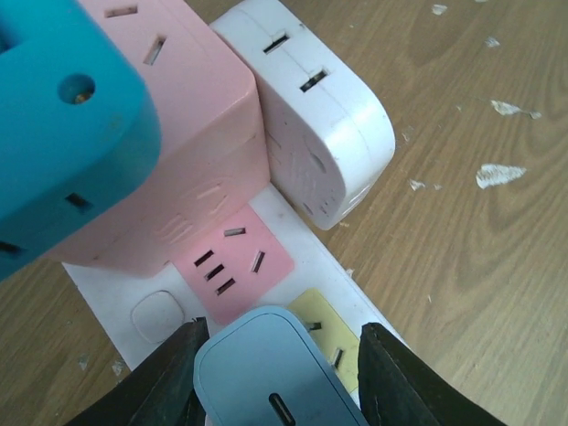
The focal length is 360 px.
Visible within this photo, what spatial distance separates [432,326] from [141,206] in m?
0.12

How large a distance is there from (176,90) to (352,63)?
12.6 cm

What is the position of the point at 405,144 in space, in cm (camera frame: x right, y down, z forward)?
(5.6, -3.1, 16.6)

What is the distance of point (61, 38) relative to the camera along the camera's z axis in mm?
60

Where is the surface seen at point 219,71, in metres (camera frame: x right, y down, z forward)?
(-0.014, -0.030, 0.077)

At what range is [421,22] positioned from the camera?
0.18 meters

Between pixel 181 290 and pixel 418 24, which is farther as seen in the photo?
pixel 418 24

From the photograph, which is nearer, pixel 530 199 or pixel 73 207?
pixel 73 207

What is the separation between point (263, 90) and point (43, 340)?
14.4cm

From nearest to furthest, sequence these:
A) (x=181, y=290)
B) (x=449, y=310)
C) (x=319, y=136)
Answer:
(x=319, y=136), (x=181, y=290), (x=449, y=310)

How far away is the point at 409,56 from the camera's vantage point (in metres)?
0.18

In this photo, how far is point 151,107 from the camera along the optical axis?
65mm

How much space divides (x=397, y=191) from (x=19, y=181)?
14.1 cm

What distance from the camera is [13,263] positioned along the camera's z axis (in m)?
0.06

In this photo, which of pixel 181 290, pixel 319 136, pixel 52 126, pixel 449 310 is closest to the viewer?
pixel 52 126

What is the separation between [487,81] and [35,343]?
0.777 feet

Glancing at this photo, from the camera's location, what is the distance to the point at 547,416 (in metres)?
0.14

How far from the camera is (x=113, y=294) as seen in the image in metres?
0.12

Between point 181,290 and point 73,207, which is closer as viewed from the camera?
point 73,207

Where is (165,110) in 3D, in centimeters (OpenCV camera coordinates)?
(-2.4, -2.1, 7.4)

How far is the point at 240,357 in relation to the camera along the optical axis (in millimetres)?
76

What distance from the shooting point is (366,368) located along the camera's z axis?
88mm

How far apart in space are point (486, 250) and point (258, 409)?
124 mm
